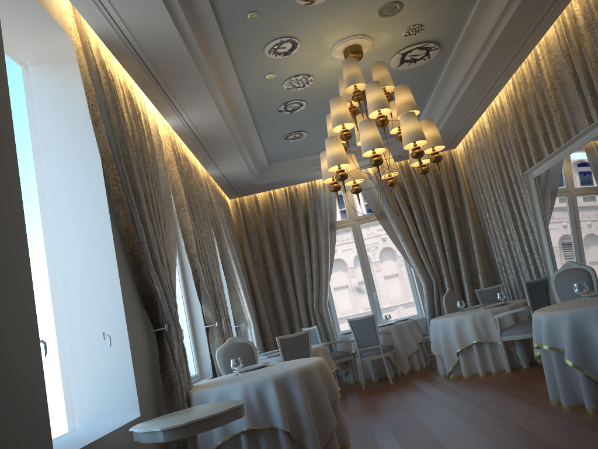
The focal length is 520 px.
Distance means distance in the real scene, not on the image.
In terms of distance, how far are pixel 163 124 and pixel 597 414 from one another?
574 centimetres

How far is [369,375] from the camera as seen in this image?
894 cm

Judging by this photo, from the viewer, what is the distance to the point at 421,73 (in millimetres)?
7546

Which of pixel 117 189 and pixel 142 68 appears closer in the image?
pixel 117 189

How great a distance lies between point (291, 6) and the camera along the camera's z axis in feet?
17.3

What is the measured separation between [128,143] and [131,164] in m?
0.21

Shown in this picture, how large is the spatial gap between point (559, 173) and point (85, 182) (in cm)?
572

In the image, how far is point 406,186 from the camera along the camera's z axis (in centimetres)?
1096

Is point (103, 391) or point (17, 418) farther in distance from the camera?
point (103, 391)

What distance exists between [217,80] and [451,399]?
4.61 m

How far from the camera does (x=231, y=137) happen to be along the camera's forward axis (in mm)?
7644

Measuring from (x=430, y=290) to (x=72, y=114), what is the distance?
775cm

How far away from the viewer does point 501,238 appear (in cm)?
990

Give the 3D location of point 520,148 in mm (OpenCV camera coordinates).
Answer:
(3576, -1230, 8356)

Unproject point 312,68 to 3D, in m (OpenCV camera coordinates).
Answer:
(0.17, -2.00, 6.67)

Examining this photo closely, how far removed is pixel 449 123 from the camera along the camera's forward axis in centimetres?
928

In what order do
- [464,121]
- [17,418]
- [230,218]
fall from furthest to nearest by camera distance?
1. [230,218]
2. [464,121]
3. [17,418]

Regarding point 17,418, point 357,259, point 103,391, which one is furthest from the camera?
point 357,259

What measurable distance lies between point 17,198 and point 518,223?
7889 millimetres

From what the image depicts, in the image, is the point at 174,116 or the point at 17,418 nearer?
the point at 17,418

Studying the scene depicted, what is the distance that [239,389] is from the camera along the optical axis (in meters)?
4.50

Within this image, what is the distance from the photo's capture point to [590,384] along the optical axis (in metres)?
4.28

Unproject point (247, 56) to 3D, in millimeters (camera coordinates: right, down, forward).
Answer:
(-595, -1955, 6030)
